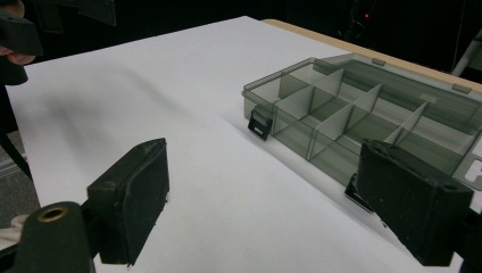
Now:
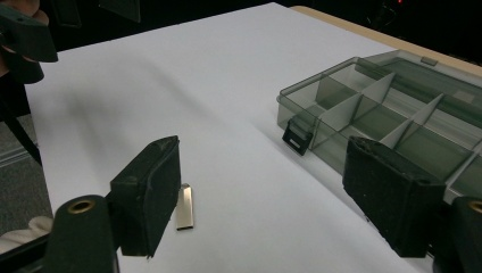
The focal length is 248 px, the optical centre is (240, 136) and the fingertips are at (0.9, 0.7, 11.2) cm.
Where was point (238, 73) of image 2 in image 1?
[210, 76]
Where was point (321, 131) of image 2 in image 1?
[280, 118]
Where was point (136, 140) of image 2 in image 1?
[118, 138]
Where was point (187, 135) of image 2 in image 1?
[163, 130]
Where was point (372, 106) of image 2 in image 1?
[327, 98]
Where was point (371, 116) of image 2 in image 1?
[327, 107]
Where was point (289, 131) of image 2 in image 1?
[253, 120]
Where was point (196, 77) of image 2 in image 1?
[172, 81]
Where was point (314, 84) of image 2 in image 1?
[275, 81]
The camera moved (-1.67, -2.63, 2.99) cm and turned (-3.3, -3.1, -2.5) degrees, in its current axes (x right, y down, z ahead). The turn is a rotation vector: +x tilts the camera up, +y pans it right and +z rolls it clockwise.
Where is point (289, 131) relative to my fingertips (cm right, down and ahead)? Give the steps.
Same point in image 1: (253, 120)
Lens distortion: small
With the camera's turn undone = (253, 120) rotated by (3.3, 3.1, 2.5) degrees = (268, 106)
Disparity in y = 106 - 131 = -25 px
Pixels from centre = 106 - 136 = -30 px
Depth = (focal length * move down - pixels from centre * move ahead) / disparity = (248 * (-2.63) - (-30) * 2.99) / (-25) = (-652.24 - (-89.7)) / (-25) = -562.54 / (-25) = 22.5 cm
Right of the camera = (x - centre x) * depth / focal length = (289 - 240) * 22.5 / 248 = 4.4 cm
Down from the camera = (y - centre y) * depth / focal length = (131 - 136) * 22.5 / 248 = -0.5 cm
Offset = (right, down, depth) - fingertips = (4.4, -0.5, 22.5) - (0.9, 0.7, 11.2) = (3.5, -1.2, 11.3) cm
Is that point where the fingertips would close? no
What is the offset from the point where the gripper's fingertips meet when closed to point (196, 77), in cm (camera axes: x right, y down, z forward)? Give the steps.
Same point in image 1: (172, 81)
Lens distortion: small
With the camera's turn undone = (172, 81) rotated by (3.3, 3.1, 2.5) degrees = (188, 64)
Disparity in y = 64 - 77 = -13 px
Pixels from centre = 64 - 136 = -72 px
Depth = (focal length * move down - pixels from centre * move ahead) / disparity = (248 * (-2.63) - (-72) * 2.99) / (-13) = (-652.24 - (-215.28)) / (-13) = -436.96 / (-13) = 33.6 cm
Right of the camera = (x - centre x) * depth / focal length = (196 - 240) * 33.6 / 248 = -6.0 cm
Down from the camera = (y - centre y) * depth / focal length = (77 - 136) * 33.6 / 248 = -8.0 cm
Offset = (right, down, depth) - fingertips = (-6.0, -8.0, 33.6) - (0.9, 0.7, 11.2) = (-6.9, -8.7, 22.4) cm
Is that point where the fingertips would close? no
